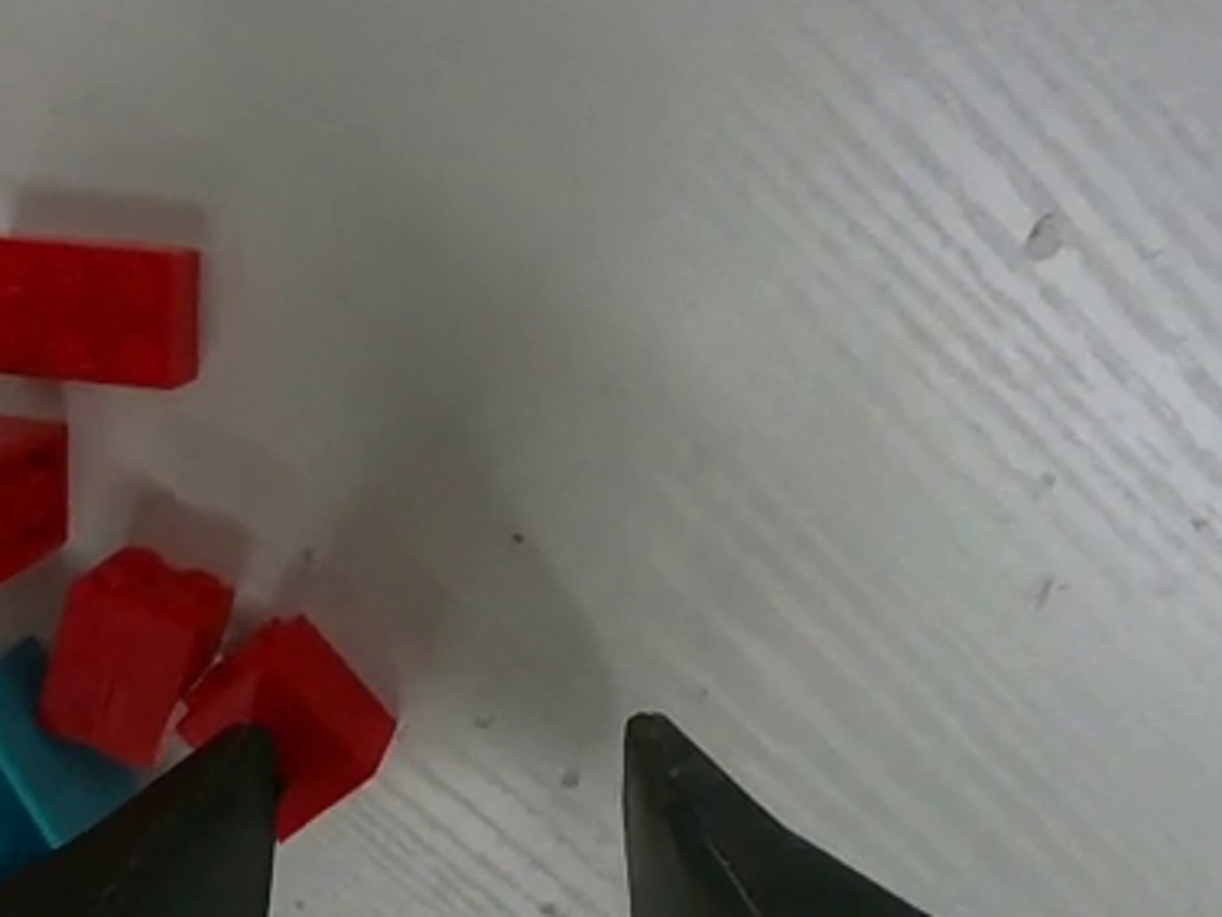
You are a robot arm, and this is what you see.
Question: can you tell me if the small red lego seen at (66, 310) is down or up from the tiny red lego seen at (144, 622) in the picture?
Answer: Up

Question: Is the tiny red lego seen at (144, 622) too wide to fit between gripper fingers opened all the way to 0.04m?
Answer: No

